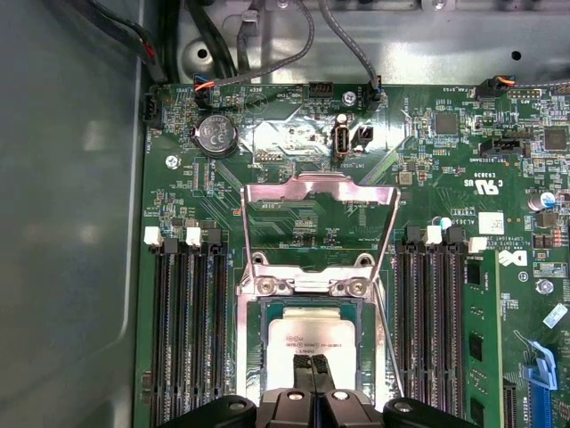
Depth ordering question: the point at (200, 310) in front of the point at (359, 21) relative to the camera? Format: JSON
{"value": true}
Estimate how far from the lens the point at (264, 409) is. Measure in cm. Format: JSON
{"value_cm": 9.5}
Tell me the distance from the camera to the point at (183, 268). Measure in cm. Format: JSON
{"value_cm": 18.1}
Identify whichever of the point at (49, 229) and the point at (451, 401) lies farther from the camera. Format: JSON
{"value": "point at (451, 401)"}
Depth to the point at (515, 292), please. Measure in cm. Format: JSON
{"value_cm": 18.0}
